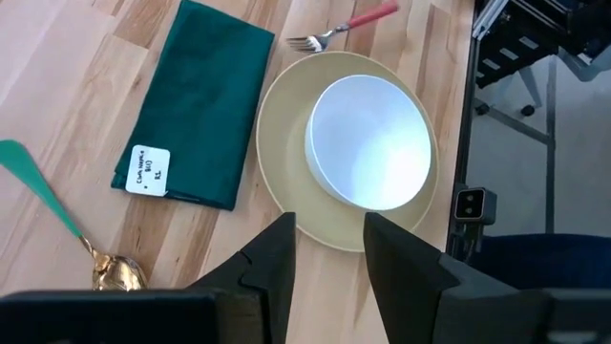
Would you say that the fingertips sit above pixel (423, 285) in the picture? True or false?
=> true
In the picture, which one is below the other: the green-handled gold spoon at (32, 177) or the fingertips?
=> the fingertips
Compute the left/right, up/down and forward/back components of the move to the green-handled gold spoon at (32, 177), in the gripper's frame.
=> 10.6 inches left, 1.7 inches down, 6.7 inches forward
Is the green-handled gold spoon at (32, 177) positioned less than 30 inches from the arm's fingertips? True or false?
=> true
